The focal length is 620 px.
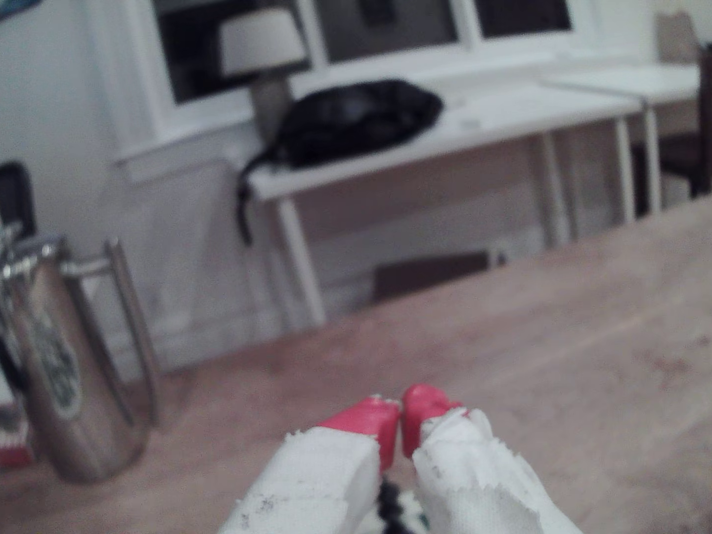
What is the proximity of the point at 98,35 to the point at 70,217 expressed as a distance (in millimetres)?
519

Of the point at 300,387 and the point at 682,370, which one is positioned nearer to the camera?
the point at 682,370

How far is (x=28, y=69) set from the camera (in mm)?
1373

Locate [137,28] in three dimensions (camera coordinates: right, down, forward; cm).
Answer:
(-58.3, -64.6, 143.0)

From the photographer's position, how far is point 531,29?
1706 mm

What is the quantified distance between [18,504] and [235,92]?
1.355 meters

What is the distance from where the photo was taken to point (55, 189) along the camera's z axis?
1503 mm

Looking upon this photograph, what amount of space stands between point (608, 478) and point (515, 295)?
0.781 ft

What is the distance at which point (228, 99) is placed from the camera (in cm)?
156.5

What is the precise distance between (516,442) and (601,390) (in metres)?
0.078

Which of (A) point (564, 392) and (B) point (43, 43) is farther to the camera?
(B) point (43, 43)

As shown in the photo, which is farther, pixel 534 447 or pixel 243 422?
pixel 243 422

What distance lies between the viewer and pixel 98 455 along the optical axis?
402mm

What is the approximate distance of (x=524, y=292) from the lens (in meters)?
0.538

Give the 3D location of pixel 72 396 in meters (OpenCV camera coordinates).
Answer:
(-0.201, 0.091, 0.384)

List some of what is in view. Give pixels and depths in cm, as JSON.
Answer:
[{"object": "jug", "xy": [63, 359], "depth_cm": 37.8}]

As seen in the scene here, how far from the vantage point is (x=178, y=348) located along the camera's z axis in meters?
1.743

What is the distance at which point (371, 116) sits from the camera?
111.7 centimetres
